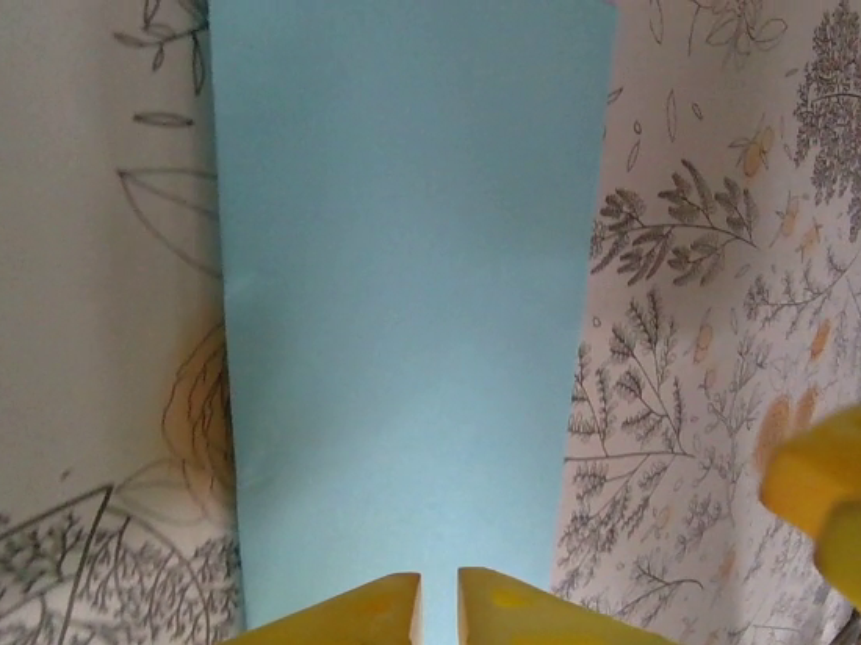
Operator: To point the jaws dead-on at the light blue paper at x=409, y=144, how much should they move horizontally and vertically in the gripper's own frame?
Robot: 0.006 meters left, 0.061 meters up.
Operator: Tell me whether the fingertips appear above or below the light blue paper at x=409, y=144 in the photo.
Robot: Below.
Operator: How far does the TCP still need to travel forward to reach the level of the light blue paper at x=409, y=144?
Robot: 0.049 meters.
